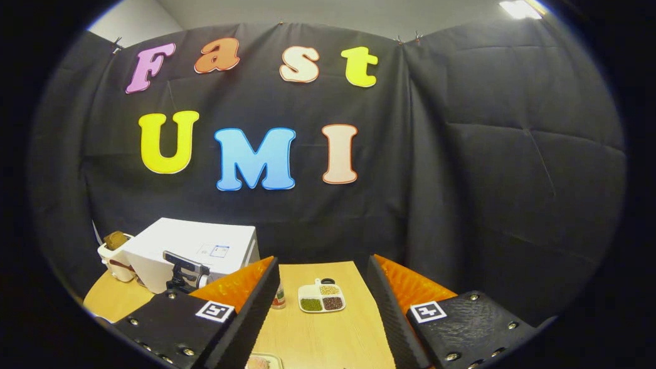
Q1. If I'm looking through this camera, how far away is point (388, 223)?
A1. The scene depth at point (388, 223) is 37.2 inches.

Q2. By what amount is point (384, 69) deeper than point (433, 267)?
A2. How much farther point (384, 69) is than point (433, 267) from the camera: 5.3 inches.

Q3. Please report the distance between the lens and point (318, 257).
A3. The scene depth at point (318, 257) is 35.1 inches.

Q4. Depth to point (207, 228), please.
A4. Point (207, 228) appears at a camera distance of 22.8 inches.

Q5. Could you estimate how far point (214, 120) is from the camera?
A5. From the viewpoint of this photo, point (214, 120) is 27.2 inches away.

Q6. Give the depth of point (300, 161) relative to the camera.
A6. The range from the camera to point (300, 161) is 32.1 inches.

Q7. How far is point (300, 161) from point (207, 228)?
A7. The distance from point (300, 161) to point (207, 228) is 18.4 inches.

